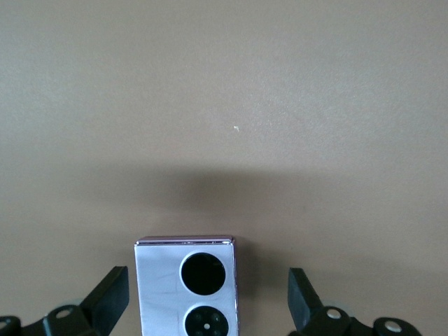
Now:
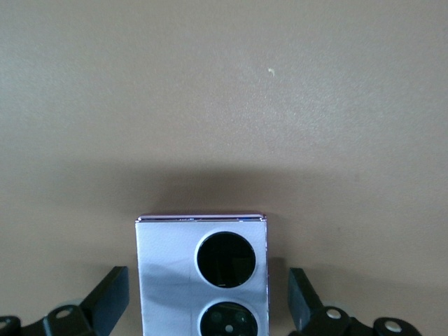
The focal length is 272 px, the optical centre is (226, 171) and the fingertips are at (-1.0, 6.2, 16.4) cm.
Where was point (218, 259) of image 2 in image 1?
[198, 272]
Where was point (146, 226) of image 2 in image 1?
[142, 248]
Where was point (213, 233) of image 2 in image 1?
[193, 254]
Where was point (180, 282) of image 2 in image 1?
[169, 291]
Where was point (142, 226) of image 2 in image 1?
[139, 248]
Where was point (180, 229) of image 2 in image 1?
[168, 251]
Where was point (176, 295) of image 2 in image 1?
[166, 301]
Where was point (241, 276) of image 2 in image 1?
[215, 286]
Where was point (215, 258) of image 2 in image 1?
[195, 272]
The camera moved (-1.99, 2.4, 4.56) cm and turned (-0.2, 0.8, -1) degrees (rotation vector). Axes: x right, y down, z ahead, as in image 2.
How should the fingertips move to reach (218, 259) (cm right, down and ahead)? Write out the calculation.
Same point in image 1: (198, 272)
Lens distortion: small
Without the rotation = (198, 272) rotated by (0.2, -0.8, 1) degrees = (192, 271)
Parallax in x = 192 - 218 = -26 px
Pixels from centre = 192 - 226 = -34 px
Depth = (focal length * move right - pixels from centre * move ahead) / parallax = (272 * (-1.99) - (-34) * 4.56) / (-26) = (-541.28 - (-155.04)) / (-26) = -386.24 / (-26) = 14.9 cm
Right of the camera = (x - centre x) * depth / focal length = (218 - 226) * 14.9 / 272 = -0.4 cm
Down from the camera = (y - centre y) * depth / focal length = (259 - 171) * 14.9 / 272 = 4.8 cm
Offset = (right, down, depth) - fingertips = (-0.4, 4.8, 14.9) - (-1.0, 6.2, 16.4) = (0.6, -1.4, -1.5) cm
Between the fingers? maybe
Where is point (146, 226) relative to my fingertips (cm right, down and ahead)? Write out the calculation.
Same point in image 1: (142, 248)
Lens distortion: small
Without the rotation = (142, 248) rotated by (0.2, -0.8, 1) degrees = (137, 246)
Parallax in y = 246 - 226 = 20 px
Pixels from centre = 246 - 171 = 75 px
Depth = (focal length * move down - pixels from centre * move ahead) / parallax = (272 * 2.4 - 75 * 4.56) / 20 = (652.8 - 342) / 20 = 310.8 / 20 = 15.5 cm
Right of the camera = (x - centre x) * depth / focal length = (146 - 226) * 15.5 / 272 = -4.6 cm
Down from the camera = (y - centre y) * depth / focal length = (226 - 171) * 15.5 / 272 = 3.1 cm
Offset = (right, down, depth) - fingertips = (-4.6, 3.1, 15.5) - (-1.0, 6.2, 16.4) = (-3.6, -3.1, -0.9) cm
Between the fingers? no
